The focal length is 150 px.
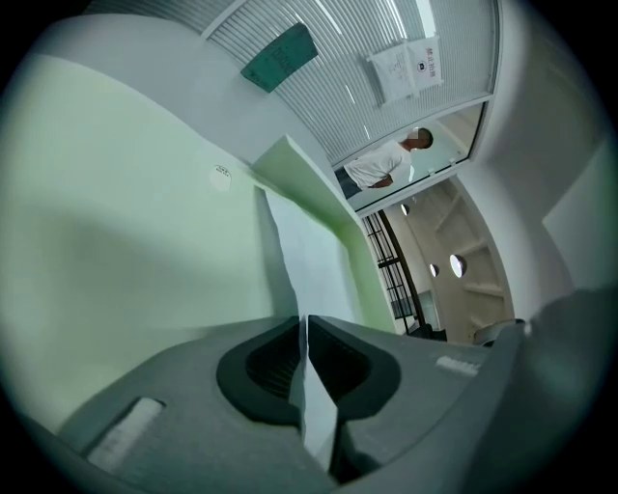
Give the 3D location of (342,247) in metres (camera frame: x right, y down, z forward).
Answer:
(0.059, 0.003, 0.240)

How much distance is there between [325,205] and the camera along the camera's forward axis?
0.193m

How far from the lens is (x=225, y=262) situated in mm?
87

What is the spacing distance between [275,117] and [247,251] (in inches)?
16.45

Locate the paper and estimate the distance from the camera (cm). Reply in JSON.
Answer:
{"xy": [313, 260], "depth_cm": 16.4}

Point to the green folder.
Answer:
(280, 58)

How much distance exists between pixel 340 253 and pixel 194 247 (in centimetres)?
19.4

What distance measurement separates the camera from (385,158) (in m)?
1.126

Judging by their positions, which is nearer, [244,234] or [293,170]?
[244,234]

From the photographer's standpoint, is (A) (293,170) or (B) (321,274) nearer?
(A) (293,170)

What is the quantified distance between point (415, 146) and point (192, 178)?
170.1 cm

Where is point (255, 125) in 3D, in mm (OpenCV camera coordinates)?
(-91, -213, 207)

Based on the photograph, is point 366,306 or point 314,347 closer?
point 314,347

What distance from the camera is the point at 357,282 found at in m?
0.228

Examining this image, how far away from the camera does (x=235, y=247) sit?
11.0cm

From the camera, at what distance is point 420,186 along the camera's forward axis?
1.439 m

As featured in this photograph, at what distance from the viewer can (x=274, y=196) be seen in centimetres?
15.2

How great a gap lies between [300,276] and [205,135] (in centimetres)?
17.7

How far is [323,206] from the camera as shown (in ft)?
0.646
